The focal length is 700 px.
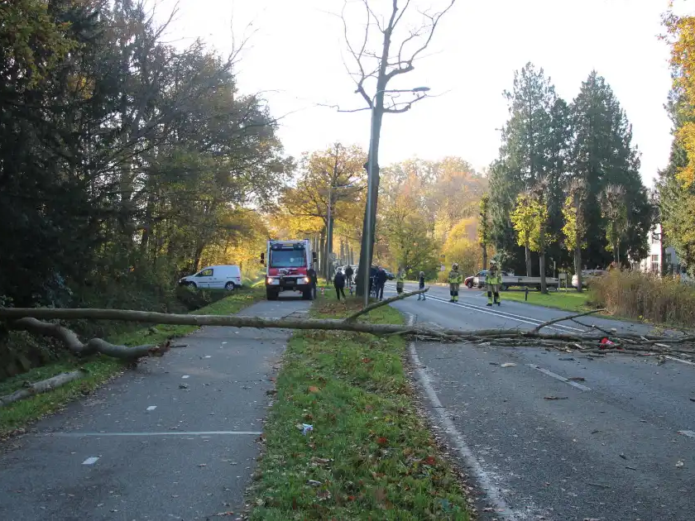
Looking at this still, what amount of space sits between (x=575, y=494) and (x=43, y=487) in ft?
14.3

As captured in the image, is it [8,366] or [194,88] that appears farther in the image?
[194,88]

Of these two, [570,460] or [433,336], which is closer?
[570,460]

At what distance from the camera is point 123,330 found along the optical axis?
18138mm

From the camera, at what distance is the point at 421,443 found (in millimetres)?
6976

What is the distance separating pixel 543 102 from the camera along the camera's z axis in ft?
217

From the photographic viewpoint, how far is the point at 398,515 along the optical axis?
5025mm

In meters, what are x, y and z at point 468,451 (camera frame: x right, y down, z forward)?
(1.21, 1.92, 7.04)

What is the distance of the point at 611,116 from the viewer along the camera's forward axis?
67493mm

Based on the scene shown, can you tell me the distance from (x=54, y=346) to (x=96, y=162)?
4383 mm

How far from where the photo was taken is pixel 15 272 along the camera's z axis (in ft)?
36.3

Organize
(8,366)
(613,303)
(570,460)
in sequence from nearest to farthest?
(570,460)
(8,366)
(613,303)

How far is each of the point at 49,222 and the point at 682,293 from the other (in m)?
19.7

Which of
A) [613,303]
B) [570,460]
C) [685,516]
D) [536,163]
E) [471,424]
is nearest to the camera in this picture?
[685,516]

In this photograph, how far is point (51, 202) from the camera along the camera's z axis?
1136cm

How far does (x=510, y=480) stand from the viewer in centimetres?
609

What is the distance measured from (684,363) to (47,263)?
1158cm

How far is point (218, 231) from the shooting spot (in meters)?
31.0

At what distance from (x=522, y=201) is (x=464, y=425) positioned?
4814 cm

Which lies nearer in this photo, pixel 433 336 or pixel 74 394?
pixel 74 394

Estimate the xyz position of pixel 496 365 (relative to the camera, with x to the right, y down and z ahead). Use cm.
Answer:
(279, 195, 1314)

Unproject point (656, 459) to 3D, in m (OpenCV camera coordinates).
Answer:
(2.94, 1.89, 6.72)

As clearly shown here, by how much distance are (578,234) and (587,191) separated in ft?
37.0
